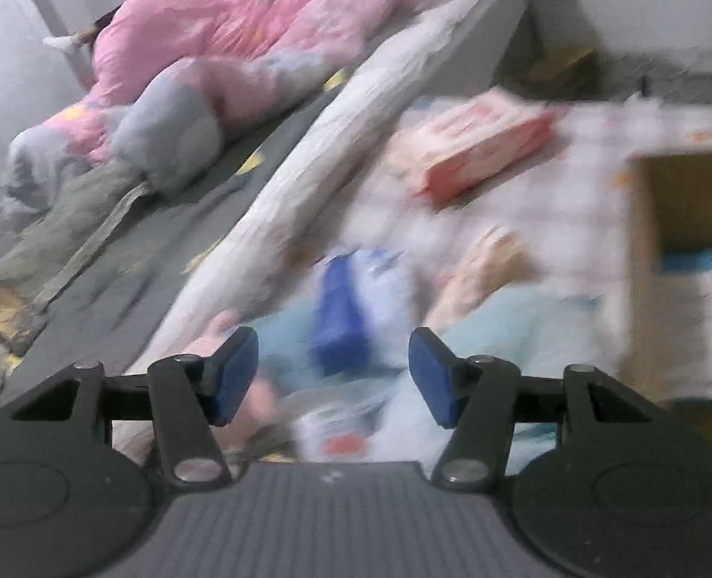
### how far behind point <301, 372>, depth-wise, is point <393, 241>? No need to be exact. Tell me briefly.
Approximately 0.09 meters.

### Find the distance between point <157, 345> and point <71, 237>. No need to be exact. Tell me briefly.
Around 0.40 meters.

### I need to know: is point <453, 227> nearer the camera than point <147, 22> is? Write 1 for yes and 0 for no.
1

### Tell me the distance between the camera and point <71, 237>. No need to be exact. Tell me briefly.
Close to 0.66 meters.

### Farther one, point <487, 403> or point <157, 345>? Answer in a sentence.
Point <157, 345> is farther.

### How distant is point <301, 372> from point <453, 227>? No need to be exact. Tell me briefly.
About 0.22 meters, straight-line.

